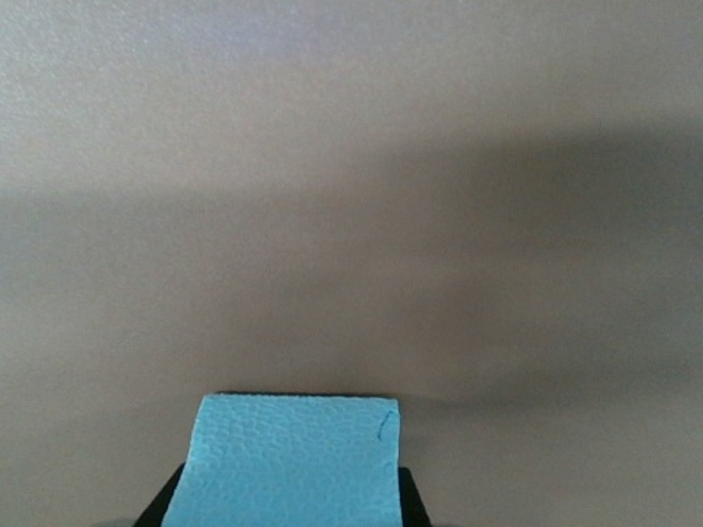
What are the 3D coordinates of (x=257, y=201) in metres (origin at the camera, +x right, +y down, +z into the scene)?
(-0.025, -0.016, 0.150)

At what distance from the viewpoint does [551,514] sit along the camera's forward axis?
178 mm

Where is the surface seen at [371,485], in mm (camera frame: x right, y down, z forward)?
(5, 53, 130)

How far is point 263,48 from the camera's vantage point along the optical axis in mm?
141

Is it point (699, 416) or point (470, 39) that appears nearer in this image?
point (470, 39)

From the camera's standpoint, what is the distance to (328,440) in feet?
0.470

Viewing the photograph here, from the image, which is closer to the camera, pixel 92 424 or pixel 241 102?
pixel 241 102

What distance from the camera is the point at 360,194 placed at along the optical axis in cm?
15.0

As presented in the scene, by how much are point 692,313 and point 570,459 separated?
5.6 centimetres

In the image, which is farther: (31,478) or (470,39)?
(31,478)

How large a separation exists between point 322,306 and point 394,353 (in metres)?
0.026

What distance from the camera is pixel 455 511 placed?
0.177 metres

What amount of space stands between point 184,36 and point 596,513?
7.31 inches

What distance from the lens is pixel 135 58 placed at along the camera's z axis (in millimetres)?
141

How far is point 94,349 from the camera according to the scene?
0.161 m

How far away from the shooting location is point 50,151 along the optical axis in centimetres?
14.6

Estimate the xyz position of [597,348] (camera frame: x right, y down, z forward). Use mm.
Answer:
(71, 25, 163)

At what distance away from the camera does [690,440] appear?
0.172m

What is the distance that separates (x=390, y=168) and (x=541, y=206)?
0.041 m

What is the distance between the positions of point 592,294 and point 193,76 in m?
0.122

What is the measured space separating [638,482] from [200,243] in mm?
153
